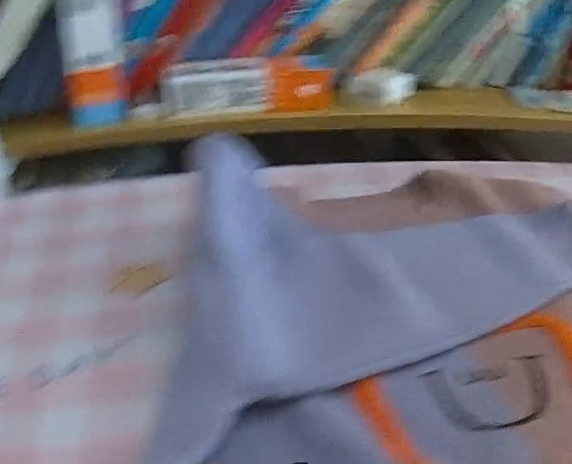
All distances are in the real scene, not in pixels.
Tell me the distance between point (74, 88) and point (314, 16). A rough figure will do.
24 cm
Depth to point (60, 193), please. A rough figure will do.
50 cm
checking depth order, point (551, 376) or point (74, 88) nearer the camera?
point (551, 376)
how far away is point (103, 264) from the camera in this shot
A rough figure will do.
40 cm
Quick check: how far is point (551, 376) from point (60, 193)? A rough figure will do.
42 cm
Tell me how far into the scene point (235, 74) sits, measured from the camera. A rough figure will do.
51 cm
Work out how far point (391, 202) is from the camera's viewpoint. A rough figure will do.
45 cm
